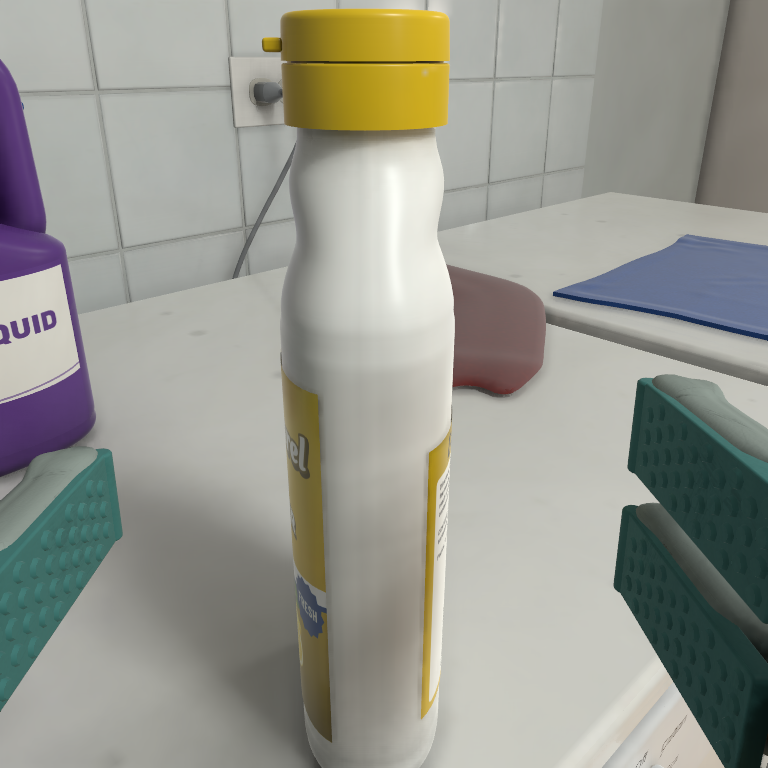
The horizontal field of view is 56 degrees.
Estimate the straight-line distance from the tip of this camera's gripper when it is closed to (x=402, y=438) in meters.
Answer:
0.043

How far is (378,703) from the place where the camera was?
0.668 ft

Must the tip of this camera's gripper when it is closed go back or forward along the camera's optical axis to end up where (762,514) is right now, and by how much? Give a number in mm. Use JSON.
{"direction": "back", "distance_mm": 37}

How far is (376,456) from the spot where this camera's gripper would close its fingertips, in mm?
42

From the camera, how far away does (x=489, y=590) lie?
30.5 cm

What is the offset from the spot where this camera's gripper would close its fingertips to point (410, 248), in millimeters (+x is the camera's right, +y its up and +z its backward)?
(8, 54, -35)

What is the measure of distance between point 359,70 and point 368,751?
184 mm

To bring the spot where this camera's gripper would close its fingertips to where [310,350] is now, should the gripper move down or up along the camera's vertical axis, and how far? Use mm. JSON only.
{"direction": "up", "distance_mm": 31}

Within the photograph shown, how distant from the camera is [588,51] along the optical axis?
48.00 inches

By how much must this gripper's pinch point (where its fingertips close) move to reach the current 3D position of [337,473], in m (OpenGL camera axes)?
(-0.009, 0.001, -0.044)

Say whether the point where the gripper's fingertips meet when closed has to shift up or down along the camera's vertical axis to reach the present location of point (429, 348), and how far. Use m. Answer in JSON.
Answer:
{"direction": "up", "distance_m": 0.031}

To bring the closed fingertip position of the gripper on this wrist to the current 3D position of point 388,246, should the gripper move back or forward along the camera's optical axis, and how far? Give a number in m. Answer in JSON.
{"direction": "forward", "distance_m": 0.033}

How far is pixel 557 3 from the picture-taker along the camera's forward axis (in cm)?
112.4

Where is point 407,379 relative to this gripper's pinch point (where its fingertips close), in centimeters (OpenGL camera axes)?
(0.7, 2.4, -3.5)

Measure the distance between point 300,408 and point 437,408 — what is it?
3.3 centimetres

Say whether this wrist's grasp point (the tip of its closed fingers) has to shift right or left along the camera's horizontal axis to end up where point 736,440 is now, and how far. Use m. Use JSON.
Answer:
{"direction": "right", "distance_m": 0.052}

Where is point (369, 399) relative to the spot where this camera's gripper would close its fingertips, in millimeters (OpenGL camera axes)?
(-1, 19, -35)

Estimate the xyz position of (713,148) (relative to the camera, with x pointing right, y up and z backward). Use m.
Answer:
(0.748, 0.535, -1.632)

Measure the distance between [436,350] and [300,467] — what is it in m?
0.046

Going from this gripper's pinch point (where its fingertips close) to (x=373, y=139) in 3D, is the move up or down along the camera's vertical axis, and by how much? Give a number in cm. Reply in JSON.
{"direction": "up", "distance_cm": 7.8}
